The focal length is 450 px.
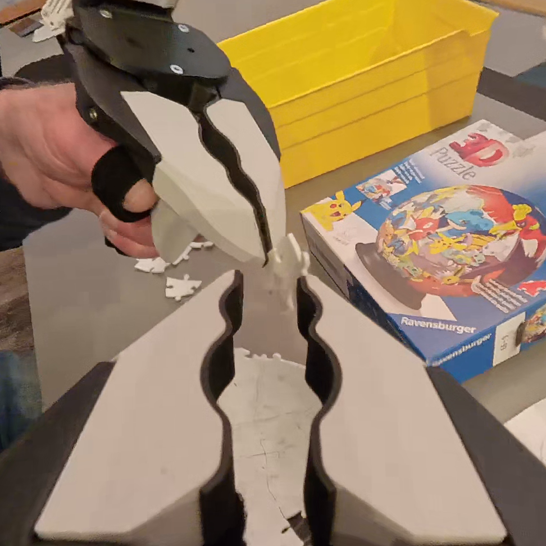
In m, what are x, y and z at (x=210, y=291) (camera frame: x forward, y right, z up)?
(0.119, -0.017, -0.006)

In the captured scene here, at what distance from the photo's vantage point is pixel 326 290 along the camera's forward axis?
0.12m

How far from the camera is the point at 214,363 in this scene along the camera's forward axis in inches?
3.78

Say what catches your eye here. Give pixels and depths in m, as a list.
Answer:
- blue puzzle box [491,248]: 0.326 m
- grey table [103,318]: 0.446 m
- empty yellow bin [360,74]: 0.456 m

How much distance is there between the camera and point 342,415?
80 millimetres

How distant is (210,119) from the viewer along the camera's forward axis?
0.21 metres

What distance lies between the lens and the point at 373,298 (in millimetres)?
323

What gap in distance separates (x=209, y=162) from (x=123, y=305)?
0.985ft

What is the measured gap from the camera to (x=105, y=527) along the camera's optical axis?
6.0cm

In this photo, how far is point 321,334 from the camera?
4.06 inches

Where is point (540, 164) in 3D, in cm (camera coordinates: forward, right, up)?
(37.2, 21.1, 8.1)

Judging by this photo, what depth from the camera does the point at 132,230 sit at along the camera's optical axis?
25.4 centimetres
